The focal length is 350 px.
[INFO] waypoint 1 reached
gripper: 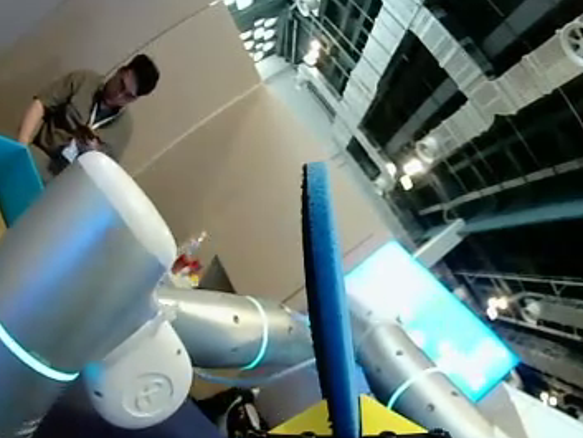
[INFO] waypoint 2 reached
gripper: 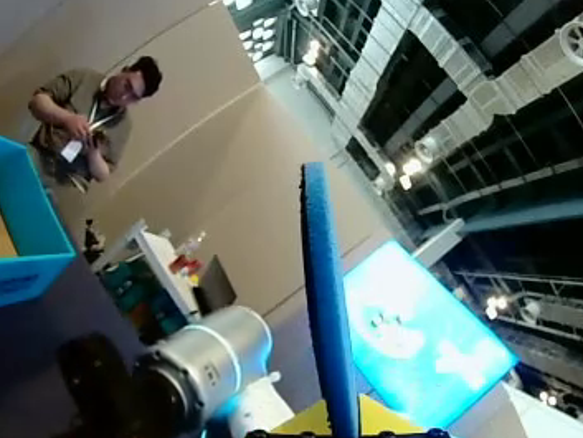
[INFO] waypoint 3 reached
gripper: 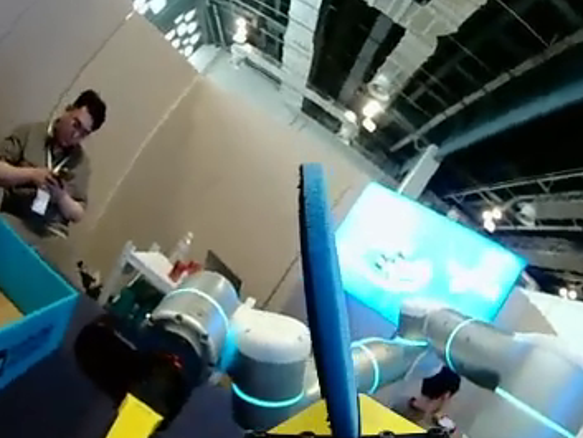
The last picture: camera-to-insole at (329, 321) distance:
0.09 meters
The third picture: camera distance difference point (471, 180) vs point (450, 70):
1.88 meters
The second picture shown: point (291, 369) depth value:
2.05 meters
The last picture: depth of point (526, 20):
3.25 meters
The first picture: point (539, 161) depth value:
4.33 meters
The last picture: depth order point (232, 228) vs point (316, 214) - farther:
point (232, 228)
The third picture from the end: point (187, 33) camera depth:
2.10 meters
